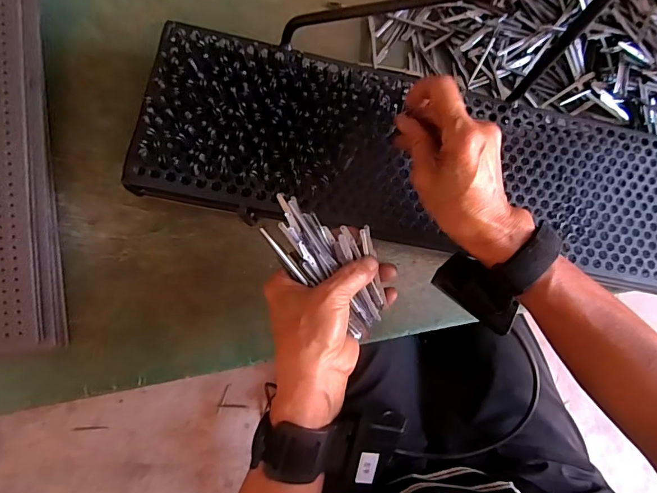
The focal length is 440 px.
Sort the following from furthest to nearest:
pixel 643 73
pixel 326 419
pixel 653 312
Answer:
pixel 653 312
pixel 643 73
pixel 326 419

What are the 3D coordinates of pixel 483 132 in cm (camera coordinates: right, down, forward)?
(10.1, -7.4, 27.1)

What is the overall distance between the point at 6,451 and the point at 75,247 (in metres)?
0.78

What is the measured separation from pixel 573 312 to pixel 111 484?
97.8 cm

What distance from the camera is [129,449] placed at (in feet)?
3.10

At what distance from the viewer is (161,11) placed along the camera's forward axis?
1.485 ft

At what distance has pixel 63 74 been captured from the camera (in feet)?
1.46

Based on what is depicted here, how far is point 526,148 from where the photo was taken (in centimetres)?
37.2

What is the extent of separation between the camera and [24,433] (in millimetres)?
958

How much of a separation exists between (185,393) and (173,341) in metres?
0.61

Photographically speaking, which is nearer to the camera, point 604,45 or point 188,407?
point 604,45

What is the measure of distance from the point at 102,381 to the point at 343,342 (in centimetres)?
23.4

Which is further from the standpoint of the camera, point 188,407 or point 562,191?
point 188,407

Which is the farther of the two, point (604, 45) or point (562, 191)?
point (604, 45)

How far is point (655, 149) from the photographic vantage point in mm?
367

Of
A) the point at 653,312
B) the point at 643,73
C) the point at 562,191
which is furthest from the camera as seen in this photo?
the point at 653,312

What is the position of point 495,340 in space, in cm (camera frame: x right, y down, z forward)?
(18.2, 10.2, 45.1)

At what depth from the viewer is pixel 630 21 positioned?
396mm

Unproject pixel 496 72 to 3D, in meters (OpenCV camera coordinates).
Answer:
(0.176, -0.180, 0.431)

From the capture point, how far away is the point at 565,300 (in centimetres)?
28.2

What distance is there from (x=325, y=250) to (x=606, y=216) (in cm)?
25.5

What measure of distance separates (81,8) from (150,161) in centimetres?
20.8

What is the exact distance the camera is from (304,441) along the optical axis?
0.28m
